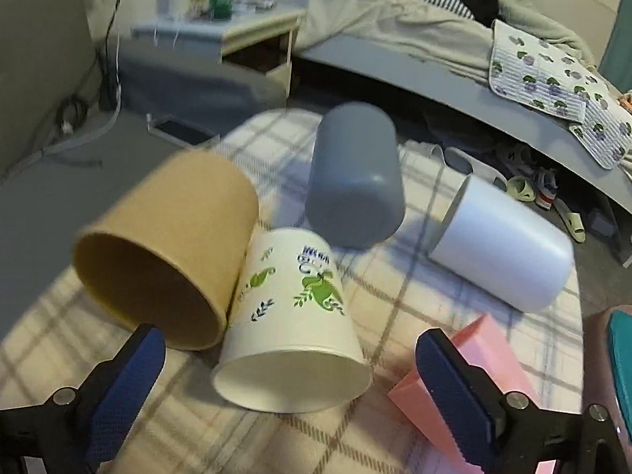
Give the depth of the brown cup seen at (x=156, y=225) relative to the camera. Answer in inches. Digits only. 5.0
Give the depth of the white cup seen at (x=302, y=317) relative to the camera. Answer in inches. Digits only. 5.1
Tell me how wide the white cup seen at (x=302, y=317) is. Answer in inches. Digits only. 2.2
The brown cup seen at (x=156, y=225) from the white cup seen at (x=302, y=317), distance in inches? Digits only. 2.8
